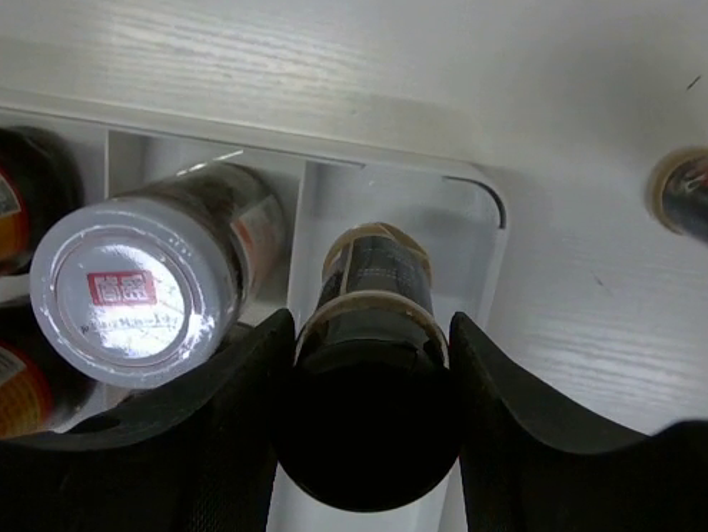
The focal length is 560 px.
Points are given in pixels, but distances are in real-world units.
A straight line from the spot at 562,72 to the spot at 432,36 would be 2.3 inches long.
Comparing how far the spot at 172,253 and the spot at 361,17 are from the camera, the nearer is the spot at 172,253.
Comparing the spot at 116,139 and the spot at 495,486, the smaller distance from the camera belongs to the spot at 495,486.
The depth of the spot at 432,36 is 9.3 inches.
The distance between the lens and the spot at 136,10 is 9.7 inches.
